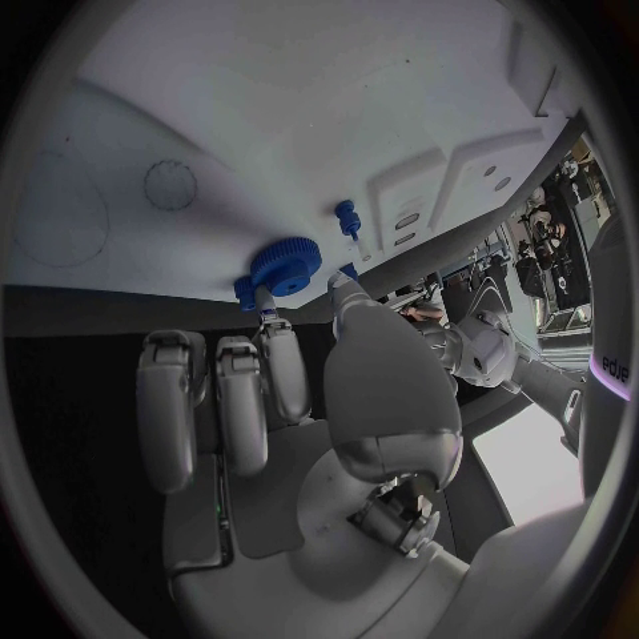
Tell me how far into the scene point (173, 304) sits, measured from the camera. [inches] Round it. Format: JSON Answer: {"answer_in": 6}
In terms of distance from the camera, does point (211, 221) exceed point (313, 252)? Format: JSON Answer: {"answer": false}
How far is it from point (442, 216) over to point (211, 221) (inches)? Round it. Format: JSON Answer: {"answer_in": 8}
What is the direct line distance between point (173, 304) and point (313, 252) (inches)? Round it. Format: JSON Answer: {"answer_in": 5}
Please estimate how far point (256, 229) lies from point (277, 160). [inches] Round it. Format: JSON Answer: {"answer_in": 2}
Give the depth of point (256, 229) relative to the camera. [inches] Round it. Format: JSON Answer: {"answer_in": 4}
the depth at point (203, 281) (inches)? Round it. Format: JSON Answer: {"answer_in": 5}
